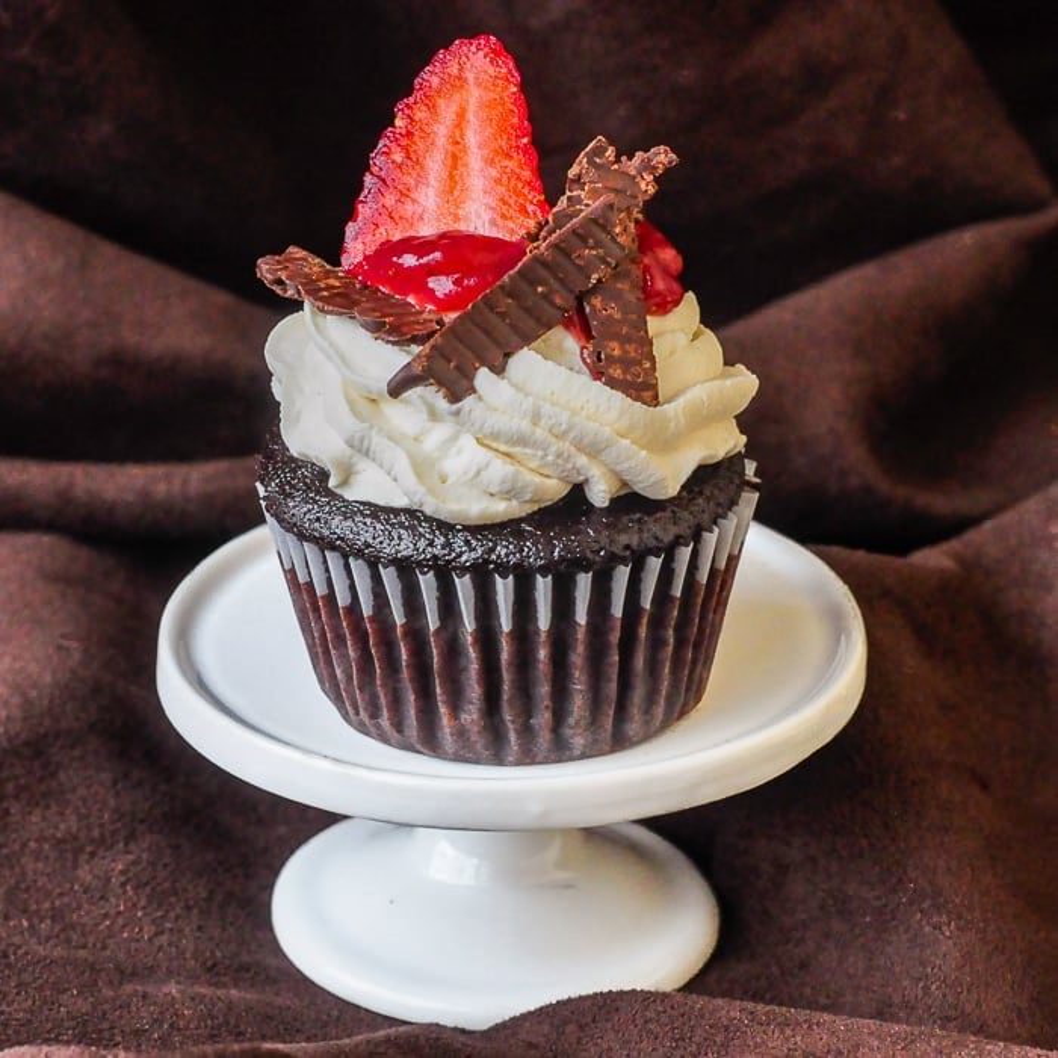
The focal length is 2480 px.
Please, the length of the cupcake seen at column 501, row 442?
0.104 m
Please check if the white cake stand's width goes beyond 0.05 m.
yes
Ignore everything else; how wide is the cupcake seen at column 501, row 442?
0.068 m
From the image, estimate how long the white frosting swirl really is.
0.064 m
